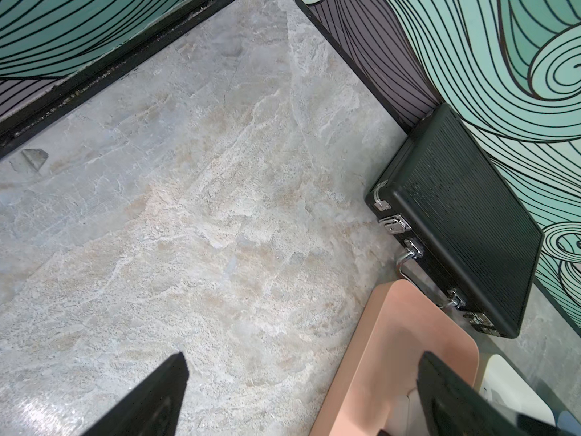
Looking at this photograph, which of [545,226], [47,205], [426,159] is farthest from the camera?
[545,226]

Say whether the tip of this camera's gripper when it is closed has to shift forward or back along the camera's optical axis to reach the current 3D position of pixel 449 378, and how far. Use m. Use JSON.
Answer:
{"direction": "back", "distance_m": 0.021}

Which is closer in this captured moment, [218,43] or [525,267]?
[218,43]

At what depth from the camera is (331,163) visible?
360mm

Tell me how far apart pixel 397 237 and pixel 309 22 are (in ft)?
1.142

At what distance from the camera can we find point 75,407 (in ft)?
0.718

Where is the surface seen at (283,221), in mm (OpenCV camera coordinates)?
(-8, 5, 317)

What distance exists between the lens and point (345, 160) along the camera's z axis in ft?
1.210

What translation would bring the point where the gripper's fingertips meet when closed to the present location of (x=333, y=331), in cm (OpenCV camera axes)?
(5.2, 8.7, 21.8)

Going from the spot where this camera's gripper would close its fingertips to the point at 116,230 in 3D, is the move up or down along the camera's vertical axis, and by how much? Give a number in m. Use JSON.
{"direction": "up", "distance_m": 0.040}

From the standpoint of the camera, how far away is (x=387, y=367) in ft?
1.050

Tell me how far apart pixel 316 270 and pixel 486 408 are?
0.259 m

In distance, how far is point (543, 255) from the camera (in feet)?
1.574

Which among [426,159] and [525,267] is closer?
[426,159]

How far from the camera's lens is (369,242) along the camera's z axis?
0.356m

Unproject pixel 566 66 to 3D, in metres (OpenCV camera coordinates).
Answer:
(0.342, -0.175, 0.289)

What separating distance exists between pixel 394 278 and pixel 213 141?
12.17 inches

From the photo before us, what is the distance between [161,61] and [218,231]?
20.2 centimetres

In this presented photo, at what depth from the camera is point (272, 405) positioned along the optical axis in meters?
0.272

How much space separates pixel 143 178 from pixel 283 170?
162 mm

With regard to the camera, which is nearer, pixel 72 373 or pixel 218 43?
pixel 72 373

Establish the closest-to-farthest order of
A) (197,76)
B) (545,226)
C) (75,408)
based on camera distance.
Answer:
(75,408)
(197,76)
(545,226)

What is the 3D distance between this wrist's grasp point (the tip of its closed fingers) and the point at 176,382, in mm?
45

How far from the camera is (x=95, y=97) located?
0.272 meters

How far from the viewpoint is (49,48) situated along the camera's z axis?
0.274m

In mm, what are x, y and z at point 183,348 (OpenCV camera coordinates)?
(-109, 126, 254)

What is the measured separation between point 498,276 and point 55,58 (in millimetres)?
621
